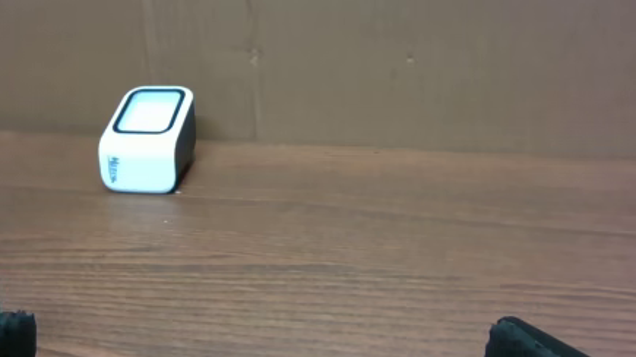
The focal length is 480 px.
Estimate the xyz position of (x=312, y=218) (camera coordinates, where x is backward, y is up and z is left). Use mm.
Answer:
(-473, -39, 7)

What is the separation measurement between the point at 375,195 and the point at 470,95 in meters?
0.181

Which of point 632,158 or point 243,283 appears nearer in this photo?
point 243,283

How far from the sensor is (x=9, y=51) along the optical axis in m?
0.638

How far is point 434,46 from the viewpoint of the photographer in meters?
0.565

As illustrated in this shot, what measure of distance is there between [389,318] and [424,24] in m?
0.350

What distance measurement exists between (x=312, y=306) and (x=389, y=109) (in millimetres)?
317

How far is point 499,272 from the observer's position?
1.328 ft

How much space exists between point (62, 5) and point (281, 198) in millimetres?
409

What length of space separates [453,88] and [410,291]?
29.5 cm

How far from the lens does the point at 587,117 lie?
0.581 meters

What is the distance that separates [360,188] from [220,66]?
0.247m

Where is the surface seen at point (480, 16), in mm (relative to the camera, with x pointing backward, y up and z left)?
(-546, 180, -179)

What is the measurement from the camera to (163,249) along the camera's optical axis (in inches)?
16.65

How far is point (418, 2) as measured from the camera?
21.50 inches

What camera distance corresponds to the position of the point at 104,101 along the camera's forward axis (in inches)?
25.69

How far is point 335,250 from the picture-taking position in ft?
1.399

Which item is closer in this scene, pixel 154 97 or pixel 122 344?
pixel 122 344

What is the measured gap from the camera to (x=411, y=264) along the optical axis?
41.2 centimetres

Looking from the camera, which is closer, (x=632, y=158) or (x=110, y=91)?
(x=632, y=158)

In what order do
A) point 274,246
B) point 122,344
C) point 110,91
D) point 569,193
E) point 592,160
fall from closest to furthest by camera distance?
point 122,344 → point 274,246 → point 569,193 → point 592,160 → point 110,91

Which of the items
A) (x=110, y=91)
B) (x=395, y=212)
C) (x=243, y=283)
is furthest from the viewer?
(x=110, y=91)

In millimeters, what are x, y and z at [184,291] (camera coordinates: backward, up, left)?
(-373, -91, 107)
